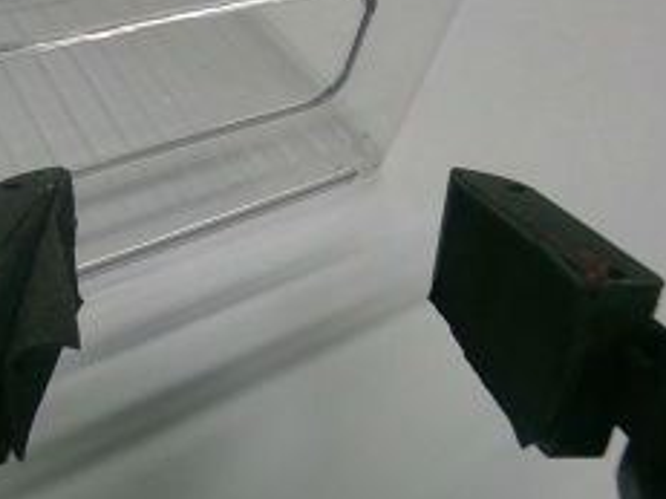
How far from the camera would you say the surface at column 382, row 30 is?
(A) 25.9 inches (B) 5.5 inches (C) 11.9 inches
(B) 5.5 inches
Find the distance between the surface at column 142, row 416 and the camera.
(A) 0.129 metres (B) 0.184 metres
(A) 0.129 metres
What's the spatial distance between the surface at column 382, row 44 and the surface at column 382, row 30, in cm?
0.5 centimetres
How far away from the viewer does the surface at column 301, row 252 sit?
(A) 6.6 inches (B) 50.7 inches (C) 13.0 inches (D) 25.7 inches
(A) 6.6 inches
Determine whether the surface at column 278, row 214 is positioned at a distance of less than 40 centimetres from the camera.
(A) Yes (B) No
(A) Yes
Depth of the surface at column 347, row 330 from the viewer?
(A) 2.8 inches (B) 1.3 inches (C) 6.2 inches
(C) 6.2 inches
